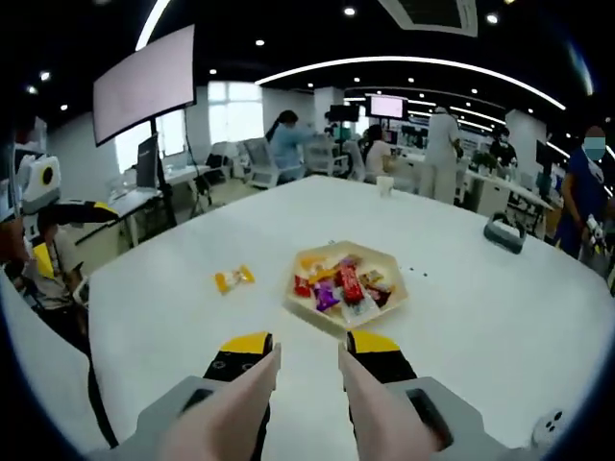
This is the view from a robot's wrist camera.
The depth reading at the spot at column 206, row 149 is 410 cm.
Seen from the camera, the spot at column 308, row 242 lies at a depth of 49 cm.
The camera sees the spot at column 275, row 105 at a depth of 506 cm.
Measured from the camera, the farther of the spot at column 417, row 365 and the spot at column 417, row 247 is the spot at column 417, row 247.
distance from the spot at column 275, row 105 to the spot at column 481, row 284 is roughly 640 cm
